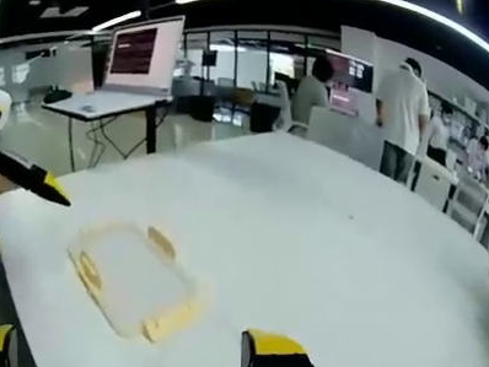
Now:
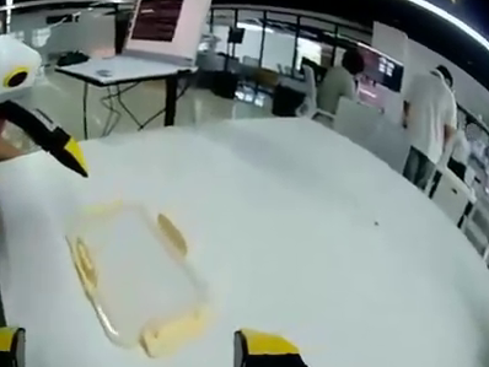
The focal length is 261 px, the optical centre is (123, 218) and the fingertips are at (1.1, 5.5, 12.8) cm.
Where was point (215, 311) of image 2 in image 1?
[206, 302]
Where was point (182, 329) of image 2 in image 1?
[179, 317]
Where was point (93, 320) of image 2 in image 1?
[100, 318]
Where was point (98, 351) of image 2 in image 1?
[106, 343]
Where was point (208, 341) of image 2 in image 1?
[204, 326]
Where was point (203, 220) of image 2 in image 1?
[188, 230]
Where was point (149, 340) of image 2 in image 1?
[151, 330]
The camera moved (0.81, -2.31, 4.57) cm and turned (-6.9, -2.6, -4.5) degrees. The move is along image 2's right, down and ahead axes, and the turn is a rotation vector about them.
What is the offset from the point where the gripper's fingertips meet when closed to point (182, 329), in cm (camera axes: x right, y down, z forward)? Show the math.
Same point in image 1: (179, 317)
Lens distortion: significant, but it mostly cancels in the depth
With the camera's turn undone = (179, 317) rotated by (6.9, 2.6, 4.5) degrees = (183, 288)
Disparity in y = 288 − 329 = -41 px
Pixels from centre = 288 − 218 = 70 px
Depth = (focal length × move down − pixels from centre × move ahead) / disparity = (261 × (-2.31) − 70 × 4.57) / (-41) = (-602.91 − 319.9) / (-41) = -922.81 / (-41) = 22.5 cm
Right of the camera ≈ 5.5 cm
Down from the camera ≈ 10.4 cm
Offset = (right, down, depth) − fingertips = (5.5, 10.4, 22.5) − (1.1, 5.5, 12.8) = (4.4, 4.9, 9.7) cm
Is that point where the fingertips would close? no
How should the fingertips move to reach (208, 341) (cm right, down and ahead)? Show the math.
Same point in image 1: (204, 326)
Lens distortion: too large to triangulate
Estimated depth ≈ 20.5 cm
Right of the camera ≈ 7.5 cm
Down from the camera ≈ 11.0 cm
Offset = (right, down, depth) − fingertips = (7.5, 11.0, 20.5) − (1.1, 5.5, 12.8) = (6.4, 5.5, 7.7) cm
Is that point where the fingertips would close? no
